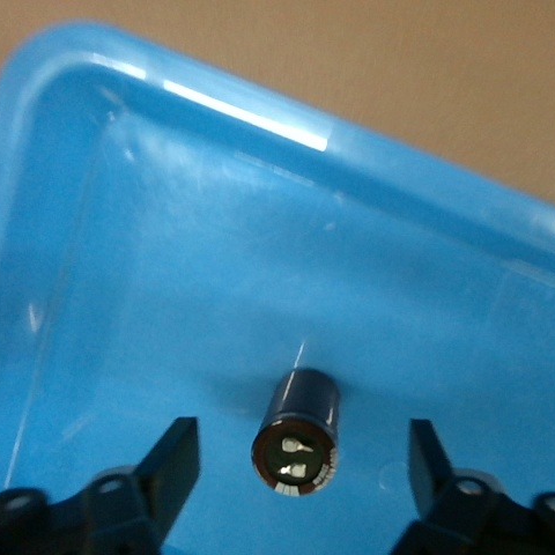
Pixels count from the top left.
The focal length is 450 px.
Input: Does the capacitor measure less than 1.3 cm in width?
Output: No
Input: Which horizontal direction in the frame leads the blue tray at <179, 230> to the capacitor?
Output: Right
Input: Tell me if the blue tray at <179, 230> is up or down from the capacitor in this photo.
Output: Up
